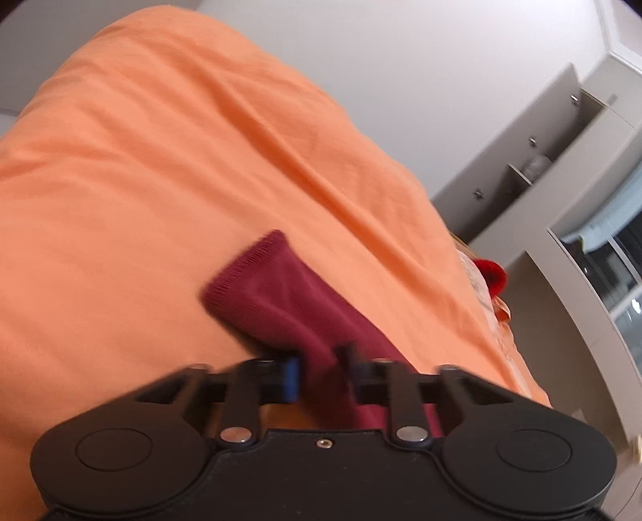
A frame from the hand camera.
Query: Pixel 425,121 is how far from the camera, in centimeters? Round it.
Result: 136 cm
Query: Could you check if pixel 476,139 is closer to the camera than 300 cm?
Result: yes
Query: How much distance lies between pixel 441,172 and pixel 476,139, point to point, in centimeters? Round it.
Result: 31 cm
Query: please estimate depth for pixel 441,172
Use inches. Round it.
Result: 65 in
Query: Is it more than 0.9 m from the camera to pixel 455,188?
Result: yes
